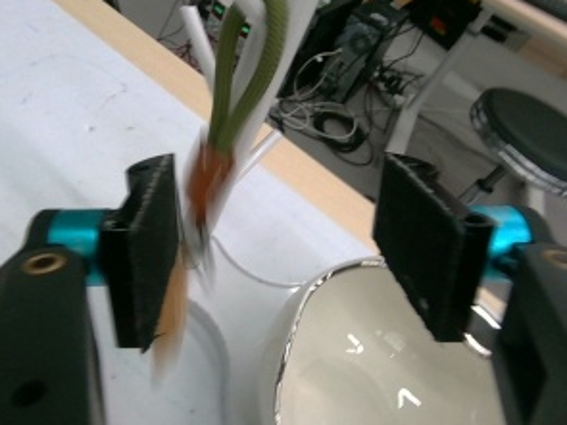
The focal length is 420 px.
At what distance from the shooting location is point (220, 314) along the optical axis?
266mm

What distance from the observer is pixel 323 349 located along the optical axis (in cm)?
25.9

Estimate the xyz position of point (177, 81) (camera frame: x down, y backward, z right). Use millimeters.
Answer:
(-133, -416, -108)

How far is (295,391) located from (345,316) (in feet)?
0.18

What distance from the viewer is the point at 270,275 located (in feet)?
1.00

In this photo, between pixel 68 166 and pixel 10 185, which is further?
pixel 68 166

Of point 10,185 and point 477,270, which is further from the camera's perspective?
point 10,185

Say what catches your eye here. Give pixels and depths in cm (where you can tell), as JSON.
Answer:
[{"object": "lanyard", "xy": [245, 70]}, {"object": "white bowl", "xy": [373, 362], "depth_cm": 26.8}]

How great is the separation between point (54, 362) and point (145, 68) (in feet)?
1.35

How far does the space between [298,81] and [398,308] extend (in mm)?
1473

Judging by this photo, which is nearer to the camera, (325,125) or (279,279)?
(279,279)

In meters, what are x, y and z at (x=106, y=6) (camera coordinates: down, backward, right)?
(-0.235, -0.456, -0.202)

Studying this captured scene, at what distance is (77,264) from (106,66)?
377 mm

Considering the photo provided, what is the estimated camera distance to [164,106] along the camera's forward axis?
38.1 centimetres

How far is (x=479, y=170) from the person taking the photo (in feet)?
5.98

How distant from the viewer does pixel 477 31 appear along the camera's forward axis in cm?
148.5

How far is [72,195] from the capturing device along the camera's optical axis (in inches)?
11.37

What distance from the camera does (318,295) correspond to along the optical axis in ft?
0.72
